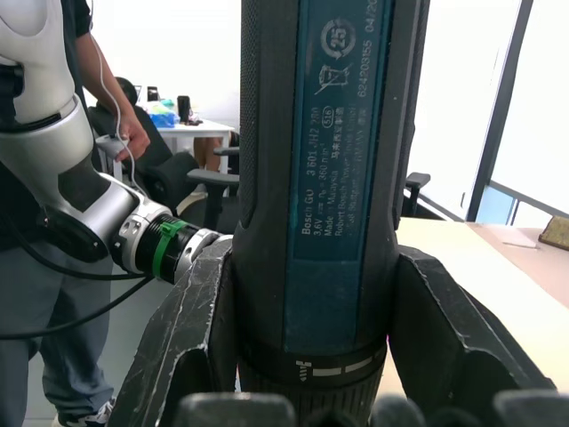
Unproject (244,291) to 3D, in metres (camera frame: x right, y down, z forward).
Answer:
(-0.010, 0.017, 0.077)

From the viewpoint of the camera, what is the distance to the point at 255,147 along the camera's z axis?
0.219 ft

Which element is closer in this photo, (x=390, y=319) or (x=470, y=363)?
(x=470, y=363)

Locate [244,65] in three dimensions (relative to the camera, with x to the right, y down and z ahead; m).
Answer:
(-0.008, -0.028, 0.066)

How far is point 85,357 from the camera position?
873mm

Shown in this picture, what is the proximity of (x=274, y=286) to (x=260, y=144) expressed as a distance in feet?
0.09

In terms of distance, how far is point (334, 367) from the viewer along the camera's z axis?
7.7 cm

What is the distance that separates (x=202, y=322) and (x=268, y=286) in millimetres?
17

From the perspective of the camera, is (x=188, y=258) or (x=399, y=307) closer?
(x=399, y=307)

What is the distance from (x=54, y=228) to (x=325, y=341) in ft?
0.95

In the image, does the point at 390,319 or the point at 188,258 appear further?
the point at 188,258

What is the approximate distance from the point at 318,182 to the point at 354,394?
0.167 ft

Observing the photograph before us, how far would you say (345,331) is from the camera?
0.246 ft

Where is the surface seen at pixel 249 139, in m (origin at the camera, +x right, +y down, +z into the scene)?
(-0.007, -0.014, 0.067)

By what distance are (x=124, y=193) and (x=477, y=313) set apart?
314 mm

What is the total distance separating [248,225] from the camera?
0.239 ft

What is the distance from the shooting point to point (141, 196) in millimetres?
332

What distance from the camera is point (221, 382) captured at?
0.06 m

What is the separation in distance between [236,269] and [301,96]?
4.0 centimetres

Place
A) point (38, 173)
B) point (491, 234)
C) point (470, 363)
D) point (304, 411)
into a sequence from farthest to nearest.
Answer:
point (491, 234)
point (38, 173)
point (304, 411)
point (470, 363)

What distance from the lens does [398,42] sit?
6.1cm

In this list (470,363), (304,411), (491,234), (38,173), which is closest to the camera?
(470,363)

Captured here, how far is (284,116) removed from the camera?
6.3 cm
